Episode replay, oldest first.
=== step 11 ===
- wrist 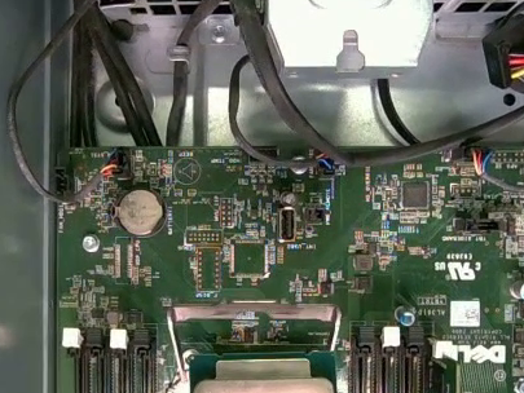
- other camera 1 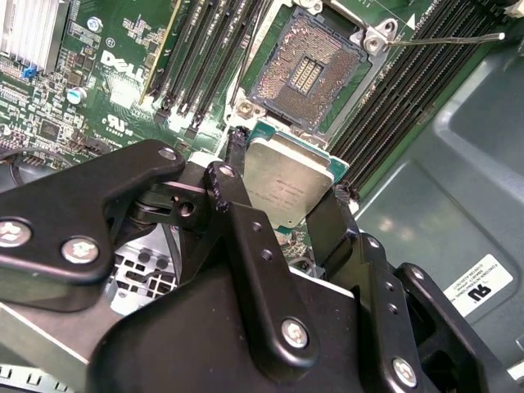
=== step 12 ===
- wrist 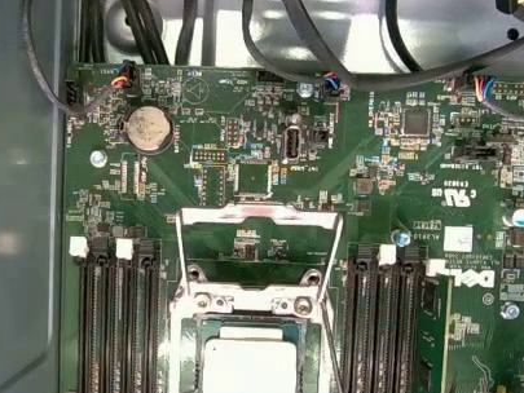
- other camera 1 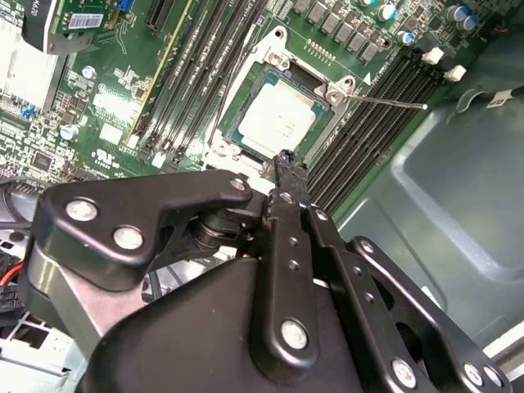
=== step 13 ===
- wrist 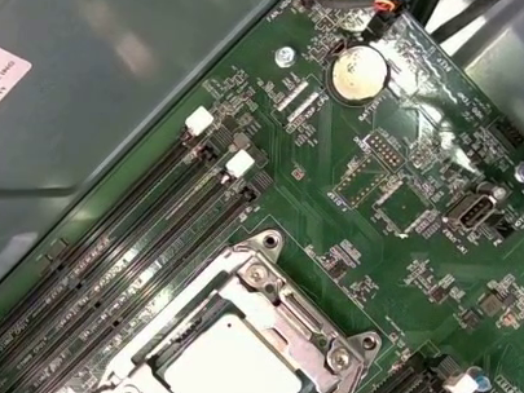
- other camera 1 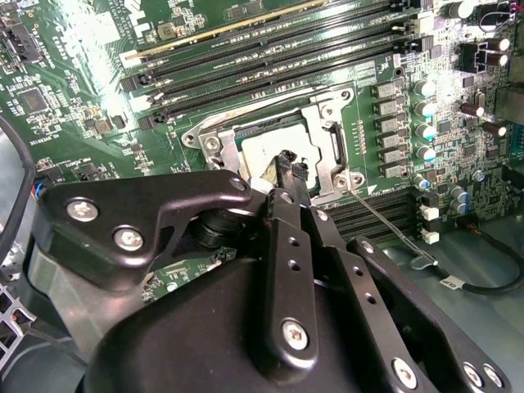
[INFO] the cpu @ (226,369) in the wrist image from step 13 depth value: 19 centimeters.
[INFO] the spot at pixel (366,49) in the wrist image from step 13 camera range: 19 centimeters.
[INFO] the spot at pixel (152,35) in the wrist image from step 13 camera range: 13 centimeters.
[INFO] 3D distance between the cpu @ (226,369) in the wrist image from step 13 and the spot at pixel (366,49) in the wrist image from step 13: 13 centimeters.
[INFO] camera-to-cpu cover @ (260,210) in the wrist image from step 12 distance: 24 centimeters.
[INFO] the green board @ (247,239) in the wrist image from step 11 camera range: 23 centimeters.
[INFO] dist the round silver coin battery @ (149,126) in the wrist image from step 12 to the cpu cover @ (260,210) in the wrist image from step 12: 6 centimeters.
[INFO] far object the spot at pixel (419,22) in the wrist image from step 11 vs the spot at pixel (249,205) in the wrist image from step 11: The spot at pixel (249,205) in the wrist image from step 11.
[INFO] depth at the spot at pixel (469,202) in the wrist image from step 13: 19 centimeters.
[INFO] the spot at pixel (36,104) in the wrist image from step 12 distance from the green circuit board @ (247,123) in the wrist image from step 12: 9 centimeters.
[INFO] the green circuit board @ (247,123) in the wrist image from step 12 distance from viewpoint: 24 centimeters.
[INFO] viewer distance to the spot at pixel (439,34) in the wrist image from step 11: 25 centimeters.
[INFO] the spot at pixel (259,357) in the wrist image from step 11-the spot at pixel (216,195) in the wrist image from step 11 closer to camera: The spot at pixel (259,357) in the wrist image from step 11.
